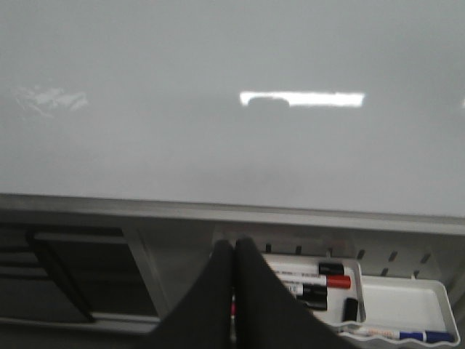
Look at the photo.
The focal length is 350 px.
[request] In the left-right direction, how far is the marker located at (425, 336) from the fingers (centimetres)? Positive means right.
[reply] 23.1
[request] What vertical jog, in the gripper's frame, puts the fingertips in line with the marker located at (425, 336) (centimetres)? Positive means down.
[reply] 27.2
